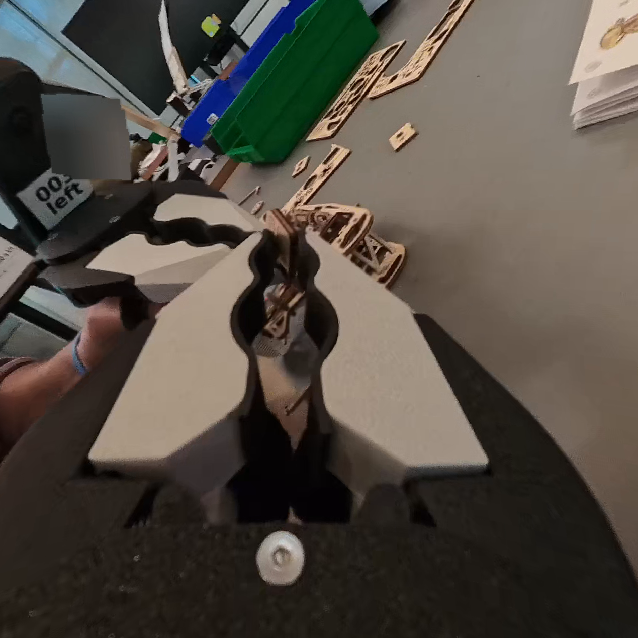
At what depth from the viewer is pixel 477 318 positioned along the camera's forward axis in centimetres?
21.9

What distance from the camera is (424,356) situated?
0.286 ft

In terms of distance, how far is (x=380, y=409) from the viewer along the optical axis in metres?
0.08

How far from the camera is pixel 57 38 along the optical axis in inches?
158.30

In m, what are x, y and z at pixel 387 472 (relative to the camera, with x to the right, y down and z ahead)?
(0.010, 0.024, 0.068)

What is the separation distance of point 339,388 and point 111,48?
13.978 ft

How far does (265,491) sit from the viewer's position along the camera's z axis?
251 mm

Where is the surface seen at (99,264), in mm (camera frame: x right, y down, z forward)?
(-104, -26, 181)

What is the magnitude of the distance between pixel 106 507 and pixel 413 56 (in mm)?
552

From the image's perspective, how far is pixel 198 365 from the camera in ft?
0.27

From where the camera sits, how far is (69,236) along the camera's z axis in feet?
0.67

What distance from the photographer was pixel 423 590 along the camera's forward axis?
5.1 cm

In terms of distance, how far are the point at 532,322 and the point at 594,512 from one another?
0.15m

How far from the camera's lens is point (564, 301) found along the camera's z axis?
0.628 feet

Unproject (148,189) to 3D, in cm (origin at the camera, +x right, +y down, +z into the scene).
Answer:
(-9.8, -7.5, 21.6)
